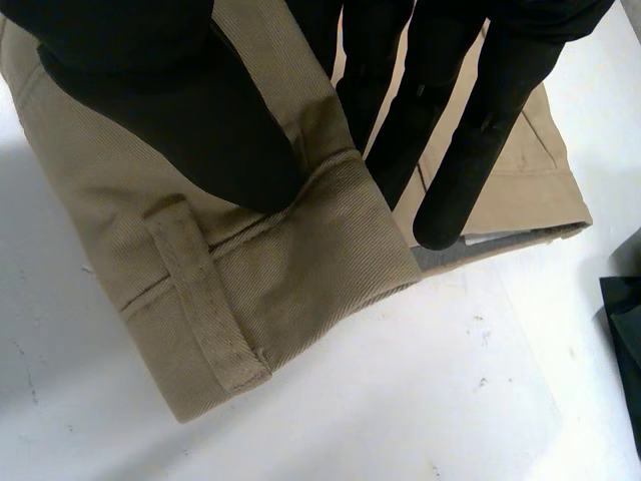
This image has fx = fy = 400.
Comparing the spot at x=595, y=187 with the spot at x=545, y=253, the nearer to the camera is the spot at x=545, y=253.
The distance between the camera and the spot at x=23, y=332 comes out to 123 millimeters.
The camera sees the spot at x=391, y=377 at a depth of 185 millimeters.
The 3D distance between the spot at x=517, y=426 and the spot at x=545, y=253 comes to 122 millimeters.
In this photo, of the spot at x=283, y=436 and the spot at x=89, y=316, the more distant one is the spot at x=283, y=436.
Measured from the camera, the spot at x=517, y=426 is 220 millimeters away.
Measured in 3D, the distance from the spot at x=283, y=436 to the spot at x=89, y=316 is 84 millimeters.
